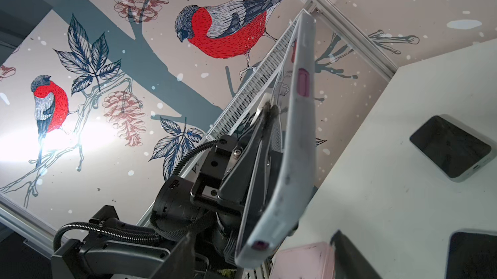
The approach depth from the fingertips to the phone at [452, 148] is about 10.5 inches.
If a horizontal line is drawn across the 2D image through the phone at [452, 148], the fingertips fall below it.
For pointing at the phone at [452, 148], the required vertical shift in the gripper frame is down.
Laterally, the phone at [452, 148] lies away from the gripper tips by 12.8 inches to the right.
